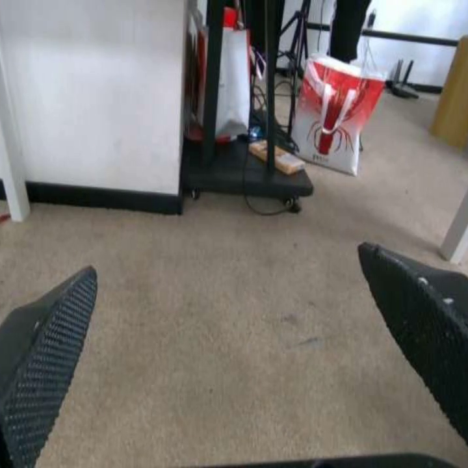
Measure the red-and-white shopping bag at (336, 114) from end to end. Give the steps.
Physical size ≈ 25.2 cm
Opposite edges: (298, 102), (365, 123)
Size in the image = √((365 - 298)² + (123 - 102)²) = 70 px
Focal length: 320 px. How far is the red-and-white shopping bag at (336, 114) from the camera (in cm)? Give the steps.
Distance from the camera = focal length × physical size / size in the image = 320 × 25.2 / 70 = 115.2 cm
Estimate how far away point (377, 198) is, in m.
1.13
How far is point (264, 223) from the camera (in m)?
0.93
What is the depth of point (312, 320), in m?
0.67
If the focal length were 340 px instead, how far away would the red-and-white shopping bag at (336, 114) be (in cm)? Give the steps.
Distance from the camera = focal length × physical size / size in the image = 340 × 25.2 / 70 = 122.4 cm
